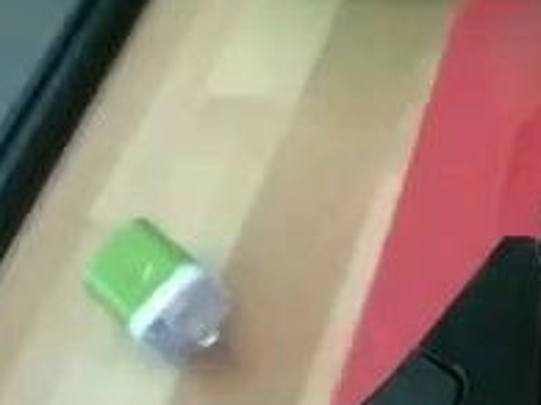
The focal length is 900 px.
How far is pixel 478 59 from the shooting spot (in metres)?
0.290

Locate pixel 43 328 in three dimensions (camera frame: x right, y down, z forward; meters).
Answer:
(-0.083, 0.046, 0.363)

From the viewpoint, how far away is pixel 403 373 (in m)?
0.071

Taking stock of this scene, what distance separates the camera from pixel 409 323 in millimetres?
261

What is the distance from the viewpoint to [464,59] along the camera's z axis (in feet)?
0.923

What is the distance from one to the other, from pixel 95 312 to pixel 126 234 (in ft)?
0.143

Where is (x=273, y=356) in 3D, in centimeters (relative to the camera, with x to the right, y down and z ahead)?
(0.3, 5.3, 32.2)

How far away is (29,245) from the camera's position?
15.20 inches

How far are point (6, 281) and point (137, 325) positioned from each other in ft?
0.298

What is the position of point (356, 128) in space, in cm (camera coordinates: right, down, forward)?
(3.5, -2.9, 35.7)

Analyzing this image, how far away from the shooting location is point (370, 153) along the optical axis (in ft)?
1.143

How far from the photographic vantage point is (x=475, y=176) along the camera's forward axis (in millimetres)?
302

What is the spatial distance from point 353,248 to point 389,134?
0.050 meters

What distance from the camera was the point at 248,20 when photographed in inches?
16.06

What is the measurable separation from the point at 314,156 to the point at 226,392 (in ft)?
0.313

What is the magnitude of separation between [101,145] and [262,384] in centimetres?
13.8

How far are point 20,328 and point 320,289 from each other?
0.119 meters

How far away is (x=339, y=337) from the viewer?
0.316 meters
